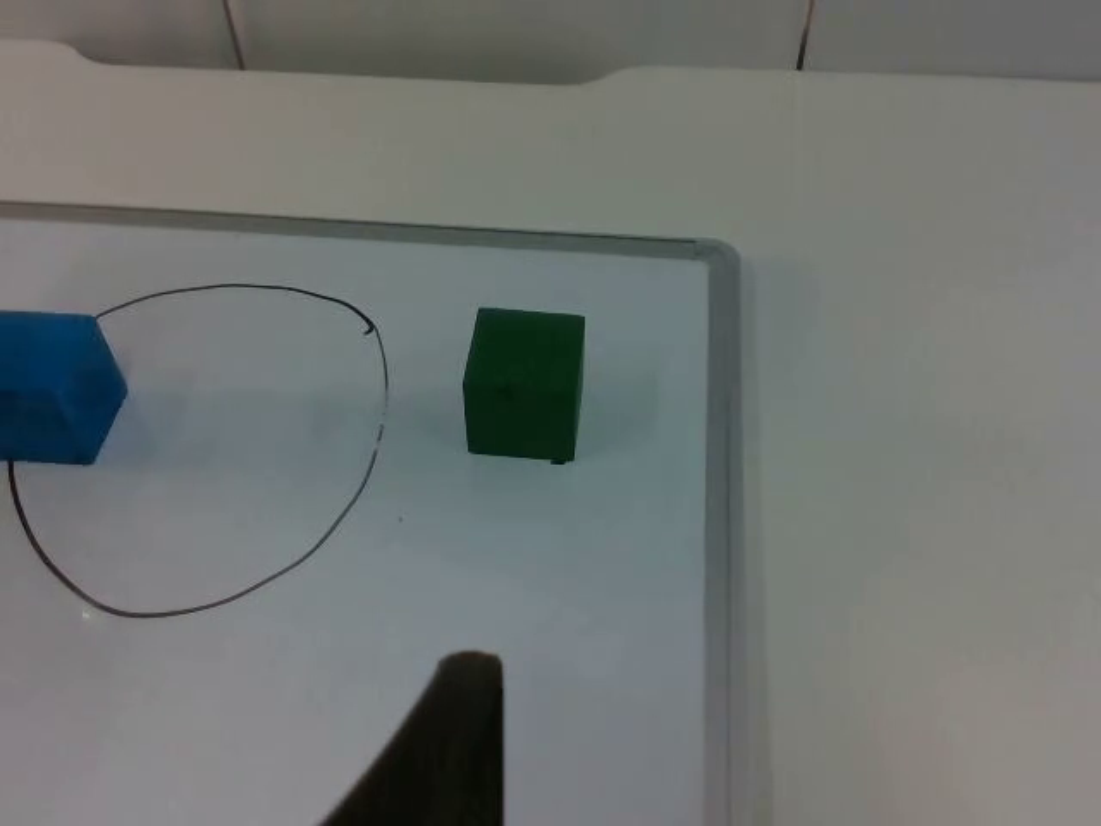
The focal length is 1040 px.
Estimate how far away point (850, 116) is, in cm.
68.3
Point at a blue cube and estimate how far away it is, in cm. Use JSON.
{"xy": [52, 388], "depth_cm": 44.5}
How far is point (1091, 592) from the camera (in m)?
0.44
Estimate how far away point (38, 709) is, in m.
0.41
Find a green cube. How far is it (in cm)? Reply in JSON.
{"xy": [525, 384], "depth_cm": 44.9}
